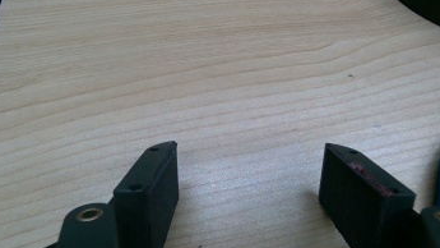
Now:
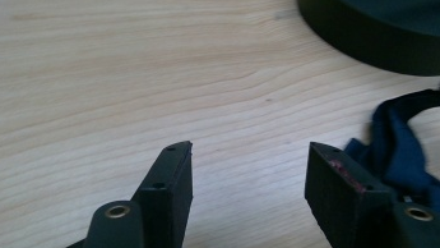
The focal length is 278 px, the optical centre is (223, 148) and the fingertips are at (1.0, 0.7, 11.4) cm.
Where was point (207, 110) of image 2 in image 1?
[279, 84]
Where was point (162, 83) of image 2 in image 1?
[226, 52]
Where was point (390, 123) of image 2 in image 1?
out of view
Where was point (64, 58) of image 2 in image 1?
[118, 22]
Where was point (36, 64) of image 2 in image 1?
[88, 28]
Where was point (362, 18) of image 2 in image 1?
out of view
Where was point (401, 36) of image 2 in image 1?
out of view
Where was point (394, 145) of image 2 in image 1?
out of view
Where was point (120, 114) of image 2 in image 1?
[180, 84]
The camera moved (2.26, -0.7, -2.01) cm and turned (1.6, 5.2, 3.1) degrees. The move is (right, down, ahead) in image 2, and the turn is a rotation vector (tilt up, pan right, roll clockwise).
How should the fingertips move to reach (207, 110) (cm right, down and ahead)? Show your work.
Same point in image 1: (279, 84)
Lens distortion: small
Without the rotation = (279, 84) rotated by (-1.6, -5.2, -3.1) degrees = (250, 91)
Disparity in x = 250 − 207 = 43 px
Pixels from centre = 250 − 223 = 27 px
Depth = (focal length × move right − pixels from centre × move ahead) ÷ disparity = (278 × 2.26 − 27 × (-2.01)) ÷ 43 = (628.28 − (-54.27)) ÷ 43 = 682.55 ÷ 43 = 15.9 cm
Right of the camera = (x − centre x) × depth ÷ focal length = (207 − 223) × 15.9 ÷ 278 = -0.9 cm
Down from the camera = (y − centre y) × depth ÷ focal length = (110 − 148) × 15.9 ÷ 278 = -2.2 cm
Offset = (right, down, depth) − fingertips = (-0.9, -2.2, 15.9) − (1.0, 0.7, 11.4) = (-1.9, -2.9, 4.5) cm
Would the fingertips close on that exact spot? no
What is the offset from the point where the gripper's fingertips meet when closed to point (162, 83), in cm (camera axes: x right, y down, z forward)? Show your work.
Same point in image 1: (226, 52)
Lens distortion: small
Without the rotation = (226, 52) rotated by (-1.6, -5.2, -3.1) degrees = (196, 61)
Disparity in x = 196 − 162 = 34 px
Pixels from centre = 196 − 223 = -27 px
Depth = (focal length × move right − pixels from centre × move ahead) ÷ disparity = (278 × 2.26 − (-27) × (-2.01)) ÷ 34 = (628.28 − 54.27) ÷ 34 = 574.01 ÷ 34 = 16.9 cm
Right of the camera = (x − centre x) × depth ÷ focal length = (162 − 223) × 16.9 ÷ 278 = -3.7 cm
Down from the camera = (y − centre y) × depth ÷ focal length = (83 − 148) × 16.9 ÷ 278 = -4.0 cm
Offset = (right, down, depth) − fingertips = (-3.7, -4.0, 16.9) − (1.0, 0.7, 11.4) = (-4.7, -4.7, 5.5) cm
Would the fingertips close on that exact spot? no
